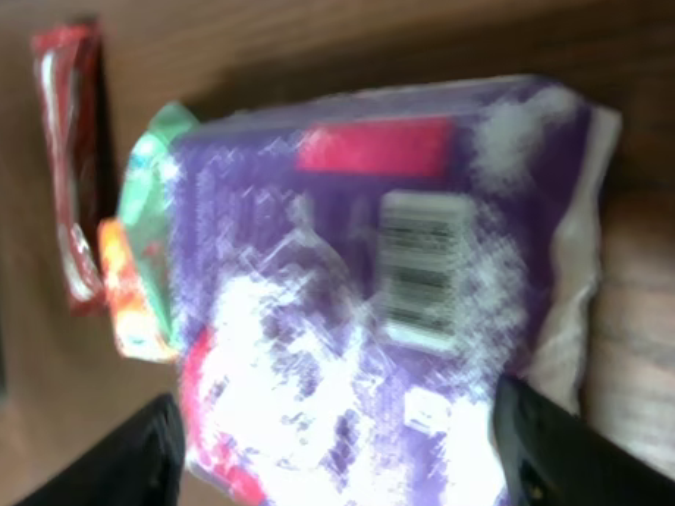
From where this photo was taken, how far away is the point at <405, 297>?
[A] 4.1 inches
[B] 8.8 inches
[A] 4.1 inches
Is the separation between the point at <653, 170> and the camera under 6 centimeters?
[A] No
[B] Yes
[A] No
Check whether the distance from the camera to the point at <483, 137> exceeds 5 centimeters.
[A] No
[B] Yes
[B] Yes
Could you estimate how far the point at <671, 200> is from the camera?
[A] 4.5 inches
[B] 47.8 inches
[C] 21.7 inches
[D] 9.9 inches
[A] 4.5 inches
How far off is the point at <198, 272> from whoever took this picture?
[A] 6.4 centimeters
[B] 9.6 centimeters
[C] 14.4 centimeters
[C] 14.4 centimeters
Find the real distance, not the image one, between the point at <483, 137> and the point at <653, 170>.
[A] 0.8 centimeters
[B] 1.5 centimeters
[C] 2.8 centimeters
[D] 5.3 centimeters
[D] 5.3 centimeters
